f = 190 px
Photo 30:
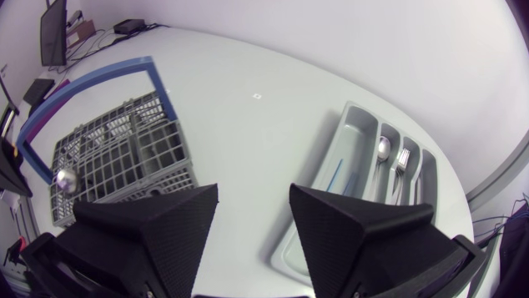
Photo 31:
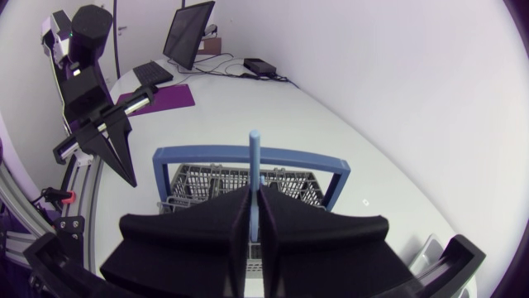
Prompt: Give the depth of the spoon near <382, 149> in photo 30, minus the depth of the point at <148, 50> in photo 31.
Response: -68.2 in

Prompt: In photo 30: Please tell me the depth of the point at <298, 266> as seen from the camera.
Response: 9.3 in

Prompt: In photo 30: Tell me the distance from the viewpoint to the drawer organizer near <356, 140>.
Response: 15.5 in

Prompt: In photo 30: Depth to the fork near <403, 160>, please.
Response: 14.0 in

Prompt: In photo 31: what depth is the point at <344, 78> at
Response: 27.8 in

